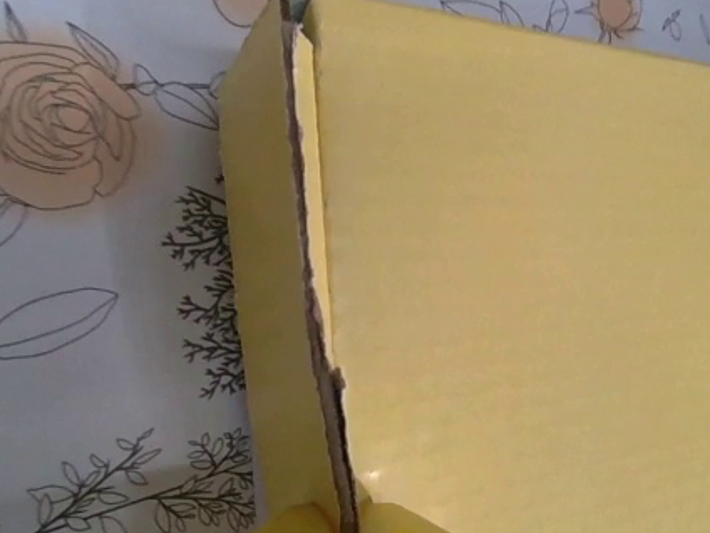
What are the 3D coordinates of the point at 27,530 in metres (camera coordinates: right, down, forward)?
(-0.049, 0.040, 0.094)

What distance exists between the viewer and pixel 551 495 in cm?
10.7

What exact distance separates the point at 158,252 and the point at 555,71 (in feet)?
0.243

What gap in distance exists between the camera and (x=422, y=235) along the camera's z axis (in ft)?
0.315

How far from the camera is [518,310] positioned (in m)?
0.105

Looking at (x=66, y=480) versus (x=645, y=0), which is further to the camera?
(x=645, y=0)

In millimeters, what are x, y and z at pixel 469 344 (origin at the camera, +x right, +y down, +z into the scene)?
(17, 12, 99)

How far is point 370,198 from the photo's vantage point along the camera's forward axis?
0.092 m

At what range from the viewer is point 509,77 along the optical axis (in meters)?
0.108

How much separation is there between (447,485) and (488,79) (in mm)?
63

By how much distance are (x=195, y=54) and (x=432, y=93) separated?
4.3 centimetres

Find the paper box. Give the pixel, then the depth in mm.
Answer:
(583, 320), 114 mm

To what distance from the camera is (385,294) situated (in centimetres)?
9.2

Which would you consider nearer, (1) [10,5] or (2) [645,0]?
(1) [10,5]

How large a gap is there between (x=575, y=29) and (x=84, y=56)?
4.60 inches

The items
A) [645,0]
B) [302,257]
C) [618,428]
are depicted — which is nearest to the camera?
[302,257]

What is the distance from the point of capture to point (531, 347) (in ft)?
0.349

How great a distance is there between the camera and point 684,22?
18.9 cm
